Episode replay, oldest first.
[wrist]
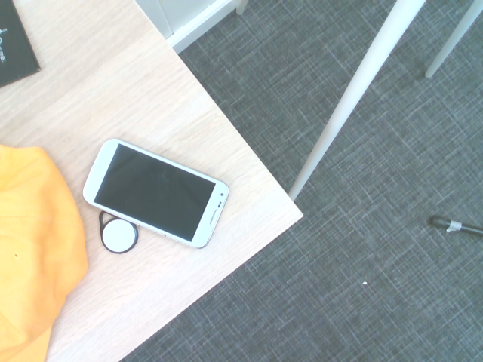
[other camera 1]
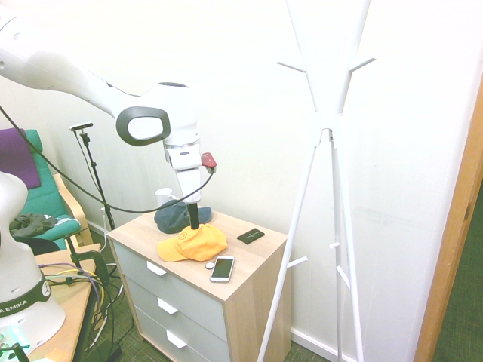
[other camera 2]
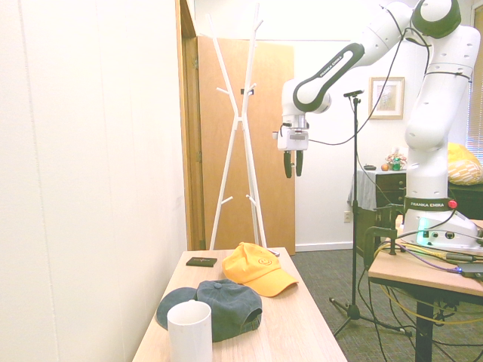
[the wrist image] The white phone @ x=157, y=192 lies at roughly 43.0 cm from the camera.
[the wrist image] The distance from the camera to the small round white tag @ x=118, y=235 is 43.2 cm.
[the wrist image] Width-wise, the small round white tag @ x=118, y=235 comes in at 3.6 cm.
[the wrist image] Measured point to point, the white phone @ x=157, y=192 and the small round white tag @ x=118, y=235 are 5.4 cm apart.
